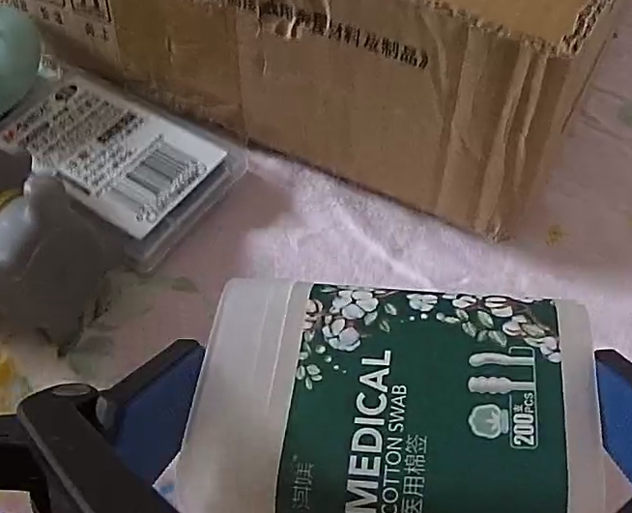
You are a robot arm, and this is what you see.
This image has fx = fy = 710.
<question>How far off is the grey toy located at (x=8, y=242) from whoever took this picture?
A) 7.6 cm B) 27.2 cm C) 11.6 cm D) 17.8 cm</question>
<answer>D) 17.8 cm</answer>
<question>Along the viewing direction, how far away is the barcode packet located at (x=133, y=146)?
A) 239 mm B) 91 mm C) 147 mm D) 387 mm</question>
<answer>A) 239 mm</answer>
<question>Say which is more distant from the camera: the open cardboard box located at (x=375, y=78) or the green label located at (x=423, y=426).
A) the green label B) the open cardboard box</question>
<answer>B) the open cardboard box</answer>
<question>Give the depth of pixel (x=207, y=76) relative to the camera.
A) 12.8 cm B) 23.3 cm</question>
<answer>B) 23.3 cm</answer>
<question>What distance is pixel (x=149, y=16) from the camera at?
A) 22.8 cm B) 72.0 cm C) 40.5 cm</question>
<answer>A) 22.8 cm</answer>
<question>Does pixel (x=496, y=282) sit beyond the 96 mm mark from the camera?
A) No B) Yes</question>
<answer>B) Yes</answer>
